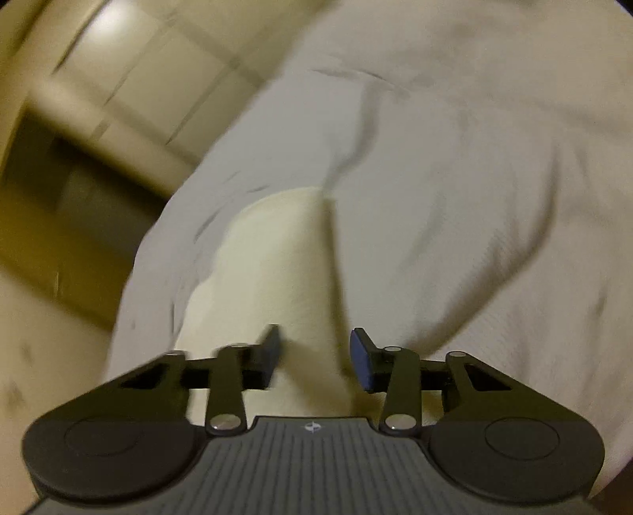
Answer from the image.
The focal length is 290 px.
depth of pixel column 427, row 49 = 33 cm
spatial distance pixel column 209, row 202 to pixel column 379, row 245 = 61 cm
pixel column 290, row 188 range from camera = 45 cm
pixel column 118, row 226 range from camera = 254 cm
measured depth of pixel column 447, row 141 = 24 cm
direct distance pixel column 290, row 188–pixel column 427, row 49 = 31 cm
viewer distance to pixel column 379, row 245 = 22 cm
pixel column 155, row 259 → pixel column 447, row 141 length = 87 cm
